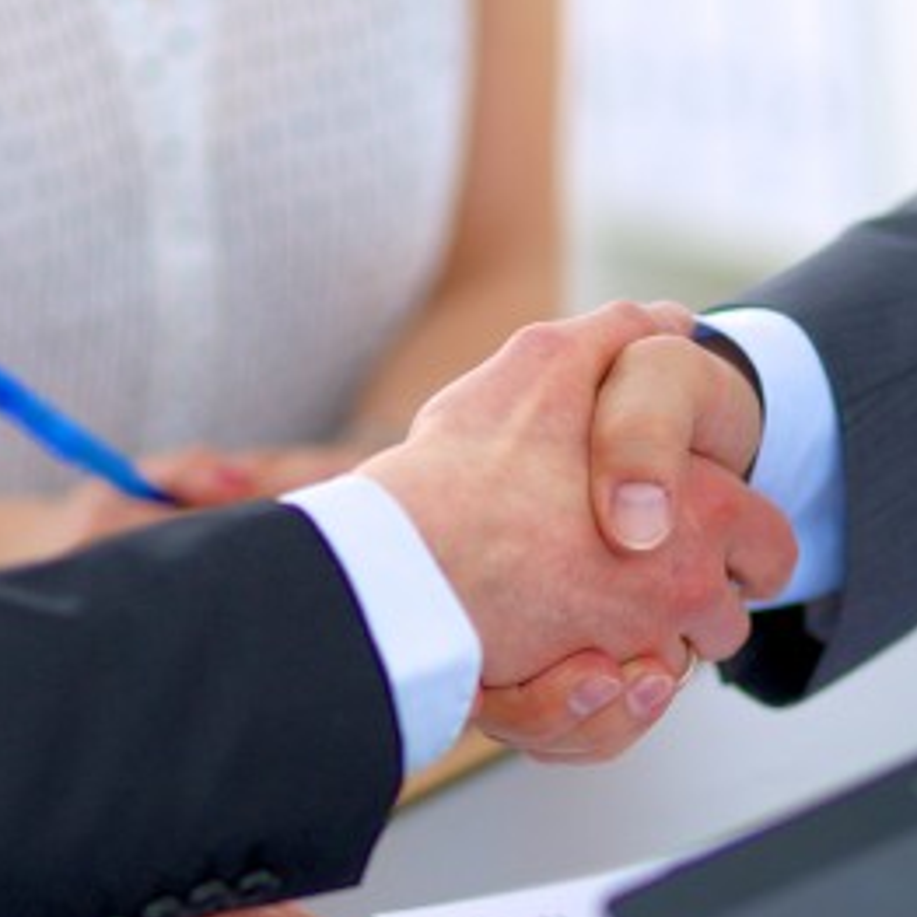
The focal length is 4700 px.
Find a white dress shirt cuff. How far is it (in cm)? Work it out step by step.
Location: (400, 610)
Edge pixels: (344, 477), (453, 743)
Size in the image = √((453 - 344)² + (743 - 477)²) = 287 px
Real size ≈ 9.5 cm
Depth = focal length · real size / size in the image = 4700 · 9.5 / 287 = 155.6 cm
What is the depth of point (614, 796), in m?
1.756
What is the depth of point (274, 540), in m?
1.528
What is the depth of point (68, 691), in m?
1.484
